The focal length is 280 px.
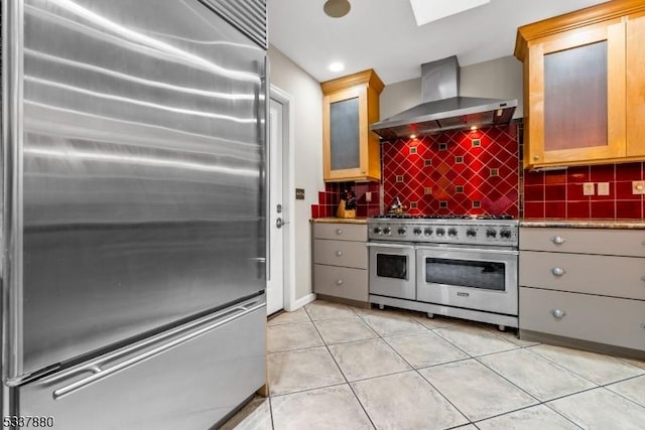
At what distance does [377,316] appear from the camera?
8.65 ft

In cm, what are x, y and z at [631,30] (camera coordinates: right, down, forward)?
(220, -131, 203)

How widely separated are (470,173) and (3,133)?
3.20m

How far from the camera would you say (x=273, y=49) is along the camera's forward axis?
8.39ft

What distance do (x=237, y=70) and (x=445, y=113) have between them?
6.37 feet

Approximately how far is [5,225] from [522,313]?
2.78 metres

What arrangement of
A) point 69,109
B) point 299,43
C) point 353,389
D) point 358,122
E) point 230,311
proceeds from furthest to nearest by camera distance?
point 358,122 > point 299,43 > point 353,389 > point 230,311 > point 69,109

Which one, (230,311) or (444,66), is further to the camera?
(444,66)

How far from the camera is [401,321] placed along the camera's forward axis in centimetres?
252

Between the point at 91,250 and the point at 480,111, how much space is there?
8.89 feet

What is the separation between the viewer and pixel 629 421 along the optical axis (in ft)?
4.30

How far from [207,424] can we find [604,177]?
3291 mm

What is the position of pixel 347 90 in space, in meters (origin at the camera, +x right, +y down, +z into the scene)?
(0.27, -1.39, 3.16)

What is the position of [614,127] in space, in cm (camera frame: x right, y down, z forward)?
(214, -64, 209)

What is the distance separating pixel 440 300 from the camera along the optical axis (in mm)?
2490

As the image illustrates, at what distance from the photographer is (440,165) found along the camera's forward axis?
121 inches

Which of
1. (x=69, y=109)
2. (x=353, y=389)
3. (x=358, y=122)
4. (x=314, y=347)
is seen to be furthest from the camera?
(x=358, y=122)

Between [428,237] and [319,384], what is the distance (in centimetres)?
154

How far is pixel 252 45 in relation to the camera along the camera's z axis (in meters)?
1.38

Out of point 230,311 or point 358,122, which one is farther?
point 358,122

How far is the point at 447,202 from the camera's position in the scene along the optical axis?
303 centimetres

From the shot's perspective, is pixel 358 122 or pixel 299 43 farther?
pixel 358 122

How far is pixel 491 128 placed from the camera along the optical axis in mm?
2820
